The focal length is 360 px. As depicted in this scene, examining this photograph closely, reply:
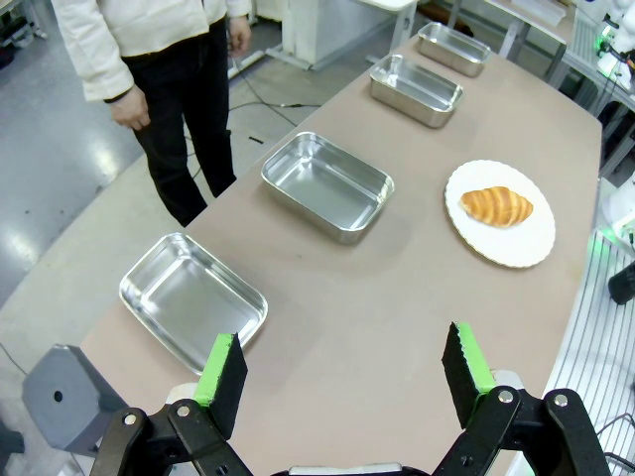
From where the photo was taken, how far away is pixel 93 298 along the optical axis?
1387 millimetres

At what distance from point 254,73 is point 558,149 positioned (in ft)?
6.28

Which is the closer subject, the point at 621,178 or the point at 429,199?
the point at 429,199

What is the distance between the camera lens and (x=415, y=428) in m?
0.41

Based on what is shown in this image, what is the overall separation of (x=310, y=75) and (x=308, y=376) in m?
2.07

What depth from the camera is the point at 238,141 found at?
5.990ft

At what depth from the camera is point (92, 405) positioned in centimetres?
75.2

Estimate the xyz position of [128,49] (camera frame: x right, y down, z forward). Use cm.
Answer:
(-42.6, -43.8, 65.0)

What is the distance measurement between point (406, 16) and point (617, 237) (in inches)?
43.28

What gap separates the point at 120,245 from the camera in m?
1.52

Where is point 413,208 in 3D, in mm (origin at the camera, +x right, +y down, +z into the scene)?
(159, -57, 581)

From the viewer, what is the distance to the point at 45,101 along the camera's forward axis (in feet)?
6.60

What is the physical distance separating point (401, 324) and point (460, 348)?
1.247 ft

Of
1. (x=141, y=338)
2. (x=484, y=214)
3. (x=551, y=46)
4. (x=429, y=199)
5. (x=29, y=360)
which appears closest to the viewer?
(x=141, y=338)

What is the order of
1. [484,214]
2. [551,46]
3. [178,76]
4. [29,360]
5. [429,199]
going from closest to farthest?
[484,214] → [429,199] → [178,76] → [29,360] → [551,46]

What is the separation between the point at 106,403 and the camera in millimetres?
798

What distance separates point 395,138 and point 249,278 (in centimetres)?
38.3

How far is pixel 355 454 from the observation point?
39.6 centimetres

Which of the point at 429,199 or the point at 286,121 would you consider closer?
the point at 429,199

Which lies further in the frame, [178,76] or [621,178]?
[621,178]

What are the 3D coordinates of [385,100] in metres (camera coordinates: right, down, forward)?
(0.140, -0.294, 0.693)

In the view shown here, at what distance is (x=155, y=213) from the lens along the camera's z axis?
1603 mm

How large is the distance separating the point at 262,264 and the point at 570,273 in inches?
21.18
